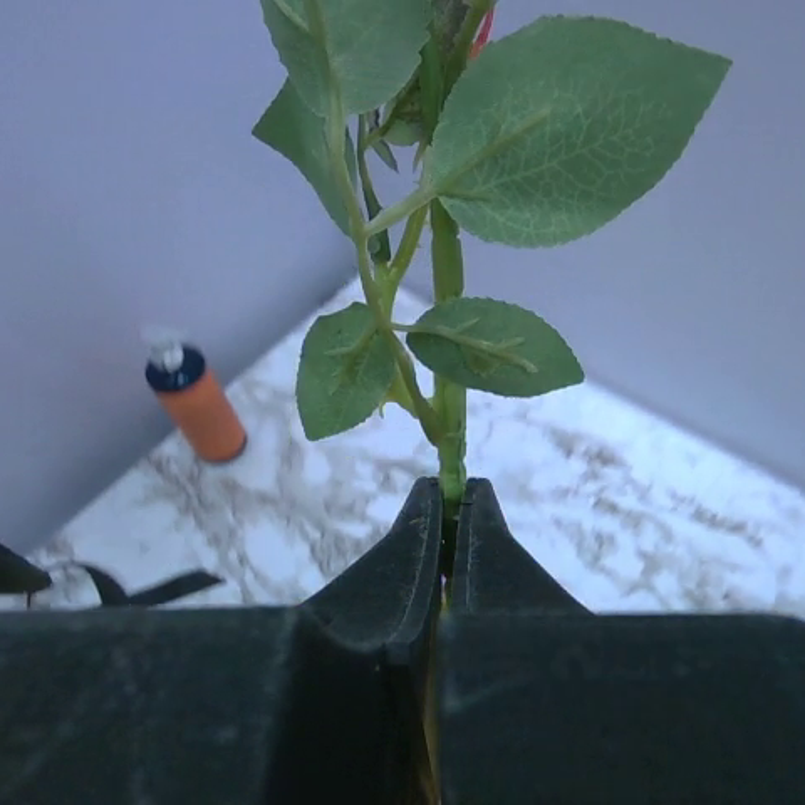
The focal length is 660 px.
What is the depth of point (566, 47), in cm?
8.5
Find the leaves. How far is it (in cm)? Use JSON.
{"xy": [562, 118], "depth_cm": 9.0}
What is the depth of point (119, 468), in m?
0.709
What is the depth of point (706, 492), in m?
0.666
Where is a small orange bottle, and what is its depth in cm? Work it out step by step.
Location: (198, 403)
Edges: (170, 415), (219, 386)
Size in pixels = sqrt((219 - 170)**2 + (415 - 386)**2) = 57 px
True size ~ 5.3 cm
Depth = focal length * true size / size in pixels = 660 * 5.3 / 57 = 61.4 cm
